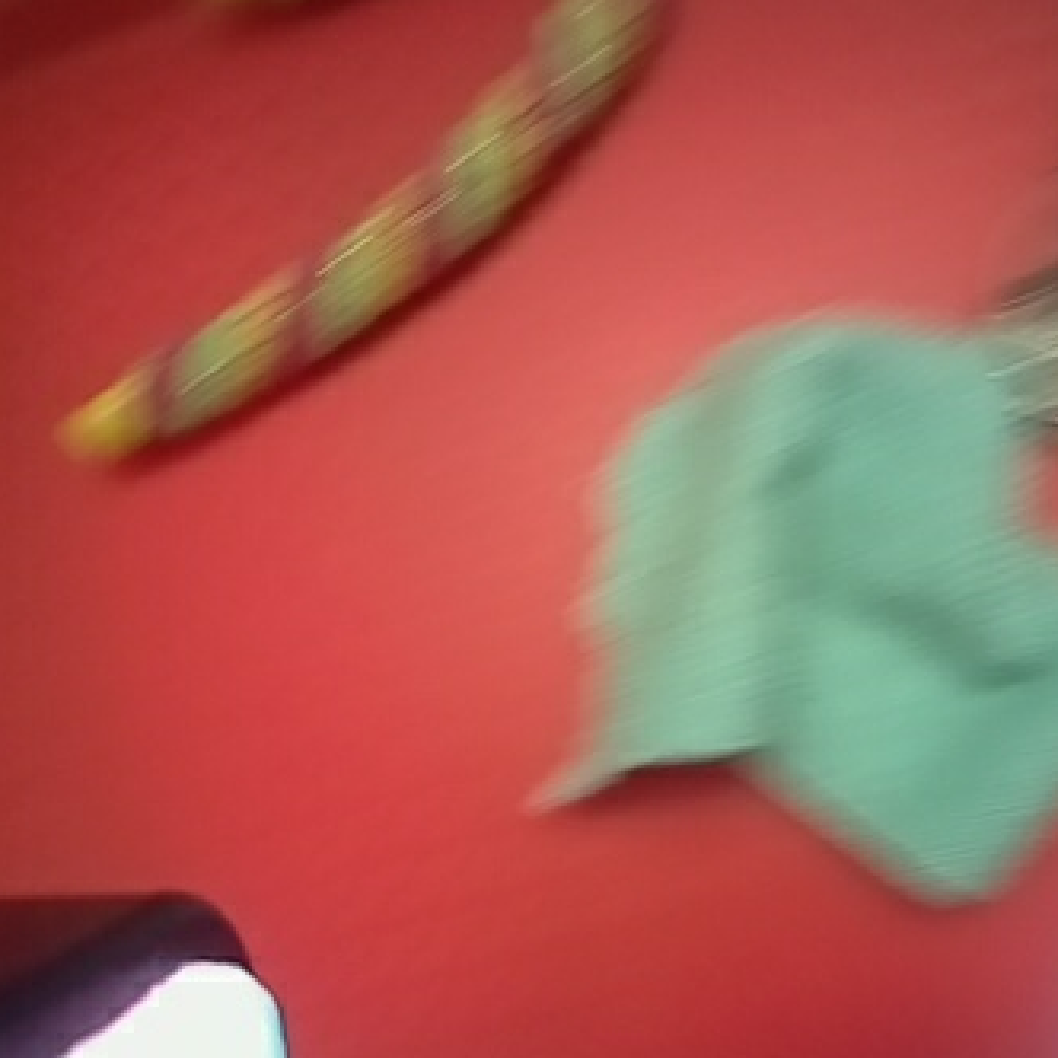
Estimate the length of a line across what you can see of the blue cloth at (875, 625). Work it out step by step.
Physical span ≈ 9.5 cm
Edges: (828, 833), (944, 330)
Span in pixels = √((944 - 828)² + (833 - 330)²) = 516 px
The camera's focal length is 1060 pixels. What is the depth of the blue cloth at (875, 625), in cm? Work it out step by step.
Distance = focal length × physical span / span in pixels = 1060 × 9.5 / 516 = 19.5 cm
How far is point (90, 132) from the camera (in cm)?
21.7
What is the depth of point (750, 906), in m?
0.192
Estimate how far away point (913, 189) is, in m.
0.202
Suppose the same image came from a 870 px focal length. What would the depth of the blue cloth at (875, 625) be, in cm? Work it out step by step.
Distance = focal length × physical span / span in pixels = 870 × 9.5 / 516 = 16.0 cm
